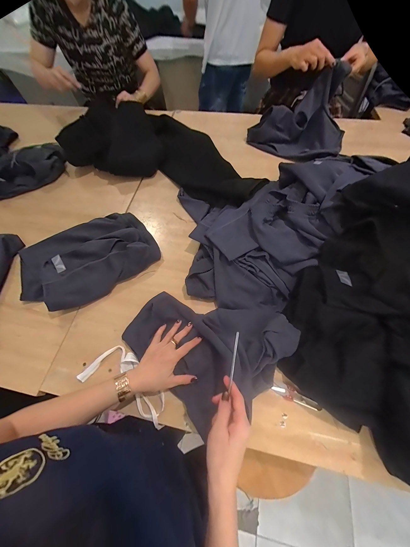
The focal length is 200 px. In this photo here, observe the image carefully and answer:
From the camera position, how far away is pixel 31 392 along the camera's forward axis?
1.446 ft

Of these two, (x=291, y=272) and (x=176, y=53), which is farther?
(x=176, y=53)

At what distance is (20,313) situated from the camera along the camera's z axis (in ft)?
1.73

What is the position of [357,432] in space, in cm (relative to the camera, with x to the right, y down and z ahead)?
(29.5, 30.8, 38.0)

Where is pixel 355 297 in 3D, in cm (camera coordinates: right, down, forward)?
(30.0, 4.9, 39.1)

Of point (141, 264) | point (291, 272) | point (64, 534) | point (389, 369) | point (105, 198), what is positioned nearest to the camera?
point (64, 534)

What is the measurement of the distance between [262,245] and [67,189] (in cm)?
72.6

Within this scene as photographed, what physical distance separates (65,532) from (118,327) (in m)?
0.36

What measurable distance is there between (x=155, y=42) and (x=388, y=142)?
53.98 inches

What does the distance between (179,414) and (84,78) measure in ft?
4.55

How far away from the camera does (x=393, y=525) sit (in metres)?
0.83

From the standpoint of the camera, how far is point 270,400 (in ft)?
1.36

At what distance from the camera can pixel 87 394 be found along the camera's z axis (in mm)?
363

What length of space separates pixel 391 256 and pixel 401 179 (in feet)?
0.45

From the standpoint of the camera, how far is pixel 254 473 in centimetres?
42.5

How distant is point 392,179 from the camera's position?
0.35m

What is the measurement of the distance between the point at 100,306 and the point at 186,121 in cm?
87.7

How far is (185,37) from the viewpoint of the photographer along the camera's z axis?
1176 mm

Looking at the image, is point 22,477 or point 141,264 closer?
point 22,477

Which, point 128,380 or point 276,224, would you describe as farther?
point 276,224

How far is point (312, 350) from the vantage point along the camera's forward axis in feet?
1.39

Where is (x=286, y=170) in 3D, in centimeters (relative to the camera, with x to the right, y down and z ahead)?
(23.9, -30.2, 57.6)

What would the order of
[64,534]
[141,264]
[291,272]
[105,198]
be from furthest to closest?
[105,198], [141,264], [291,272], [64,534]
